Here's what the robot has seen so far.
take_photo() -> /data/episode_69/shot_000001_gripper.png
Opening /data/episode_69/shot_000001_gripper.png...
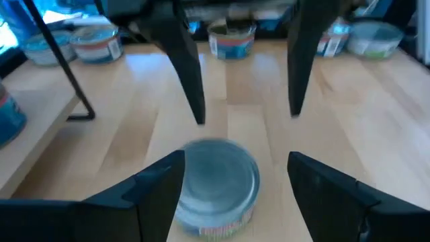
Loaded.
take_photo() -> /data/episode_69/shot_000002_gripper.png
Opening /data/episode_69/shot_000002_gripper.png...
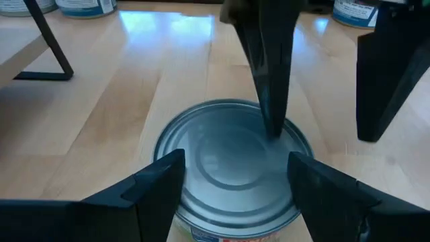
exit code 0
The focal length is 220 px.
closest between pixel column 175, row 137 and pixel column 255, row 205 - Pixel column 255, row 205
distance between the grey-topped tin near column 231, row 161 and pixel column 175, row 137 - 1.4 inches
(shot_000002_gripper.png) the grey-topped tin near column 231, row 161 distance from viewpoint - 4.5 inches
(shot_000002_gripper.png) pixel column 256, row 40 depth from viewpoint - 5.1 inches
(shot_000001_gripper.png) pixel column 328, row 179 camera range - 3.0 inches
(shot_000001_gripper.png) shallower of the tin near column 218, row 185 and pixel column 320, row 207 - Pixel column 320, row 207
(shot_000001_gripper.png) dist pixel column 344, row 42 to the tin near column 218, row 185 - 13.7 inches
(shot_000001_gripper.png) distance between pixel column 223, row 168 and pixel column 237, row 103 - 5.4 inches
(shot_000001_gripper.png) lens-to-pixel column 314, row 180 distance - 3.3 inches
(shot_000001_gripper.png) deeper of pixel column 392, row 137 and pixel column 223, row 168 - Pixel column 392, row 137
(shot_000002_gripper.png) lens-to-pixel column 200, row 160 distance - 4.5 inches
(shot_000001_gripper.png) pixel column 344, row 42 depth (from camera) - 14.5 inches
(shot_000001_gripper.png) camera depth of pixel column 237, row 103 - 11.7 inches
